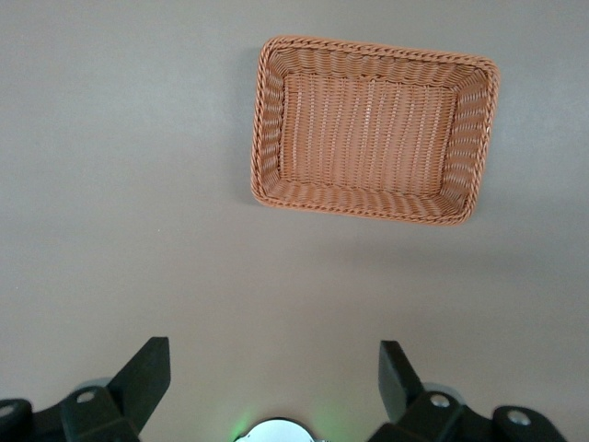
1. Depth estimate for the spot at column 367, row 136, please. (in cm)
58.1
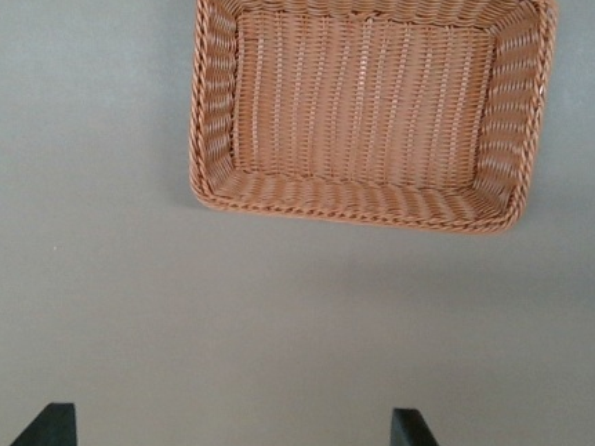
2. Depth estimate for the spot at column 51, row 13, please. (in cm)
56.8
